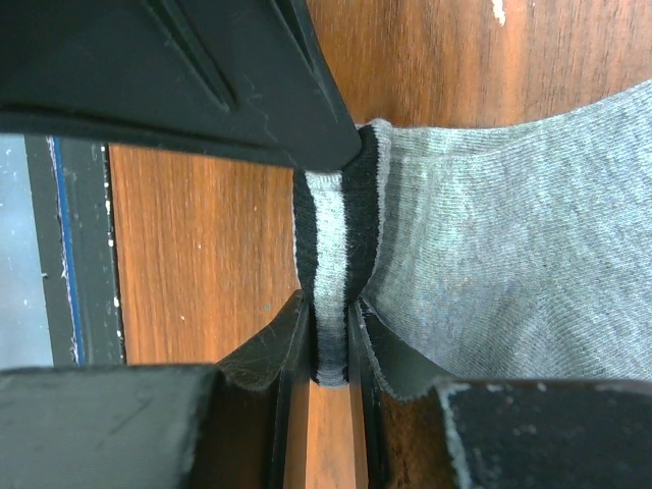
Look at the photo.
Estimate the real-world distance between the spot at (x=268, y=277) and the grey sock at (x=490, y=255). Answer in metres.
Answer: roughly 0.103 m
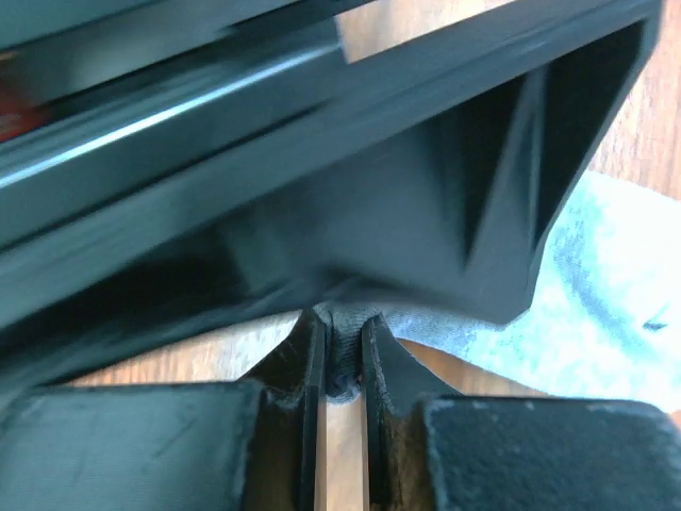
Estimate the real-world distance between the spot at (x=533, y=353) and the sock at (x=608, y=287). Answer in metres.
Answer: roughly 0.037 m
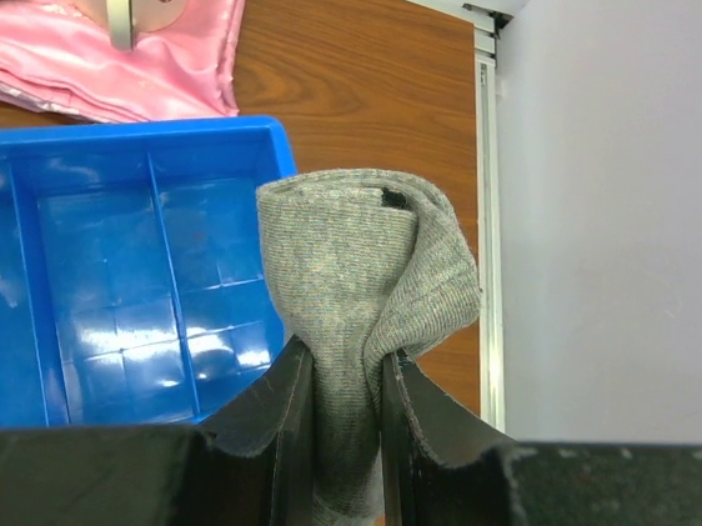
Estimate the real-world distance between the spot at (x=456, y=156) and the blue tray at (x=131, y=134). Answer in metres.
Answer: roughly 0.310 m
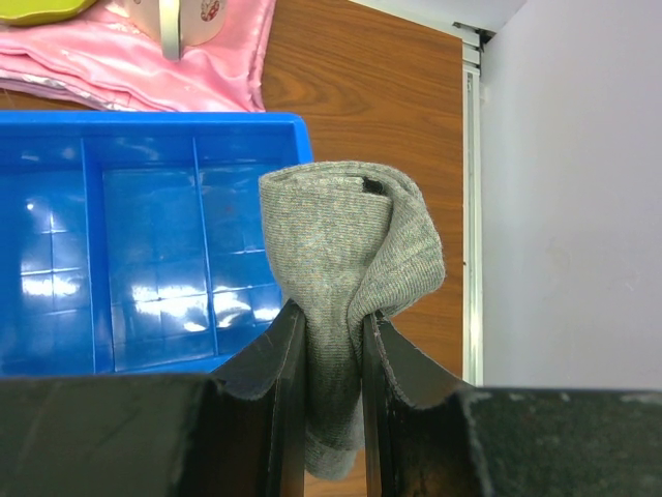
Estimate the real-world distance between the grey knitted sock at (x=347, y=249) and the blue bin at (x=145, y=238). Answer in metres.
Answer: roughly 0.296 m
